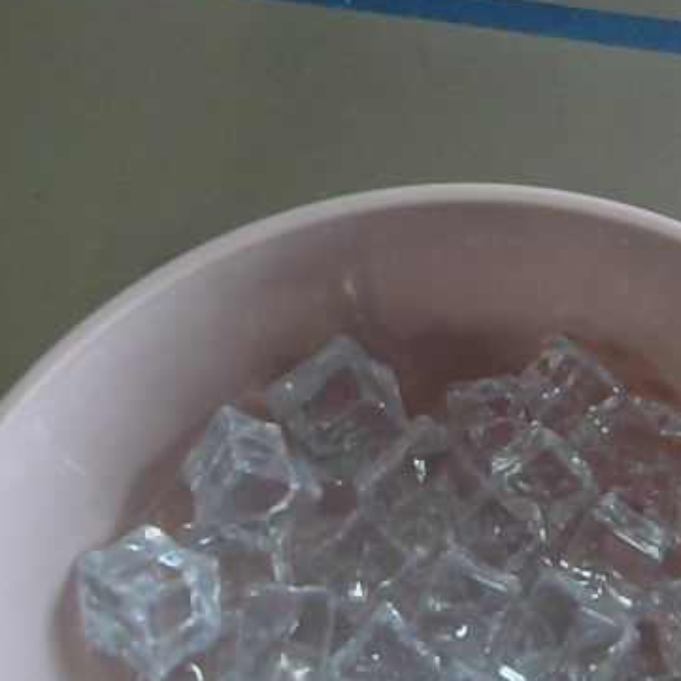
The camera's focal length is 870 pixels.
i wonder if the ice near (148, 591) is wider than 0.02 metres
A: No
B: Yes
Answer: B: Yes
